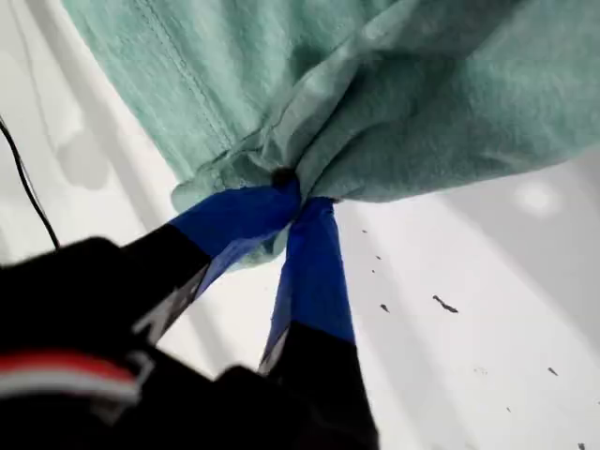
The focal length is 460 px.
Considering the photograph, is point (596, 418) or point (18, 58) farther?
point (18, 58)

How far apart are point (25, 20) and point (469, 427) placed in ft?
1.054

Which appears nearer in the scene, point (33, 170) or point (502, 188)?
point (502, 188)

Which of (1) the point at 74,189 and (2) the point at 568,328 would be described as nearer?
(2) the point at 568,328

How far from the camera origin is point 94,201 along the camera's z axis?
1.069 feet

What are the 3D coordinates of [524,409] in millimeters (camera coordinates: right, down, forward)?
(101, 82, 207)

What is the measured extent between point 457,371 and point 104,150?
0.774 ft

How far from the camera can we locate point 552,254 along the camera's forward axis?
0.542 feet

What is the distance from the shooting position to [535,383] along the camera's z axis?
0.649 ft

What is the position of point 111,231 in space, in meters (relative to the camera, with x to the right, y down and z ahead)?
(-0.136, 0.004, 0.337)

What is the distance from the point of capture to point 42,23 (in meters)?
0.250

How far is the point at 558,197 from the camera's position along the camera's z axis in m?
0.154

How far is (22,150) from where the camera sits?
1.122ft

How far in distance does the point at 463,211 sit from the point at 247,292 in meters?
0.153

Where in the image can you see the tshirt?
[422,94]

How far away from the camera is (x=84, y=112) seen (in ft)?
0.895

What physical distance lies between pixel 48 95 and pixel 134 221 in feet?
0.304

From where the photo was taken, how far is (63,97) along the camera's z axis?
27.7cm
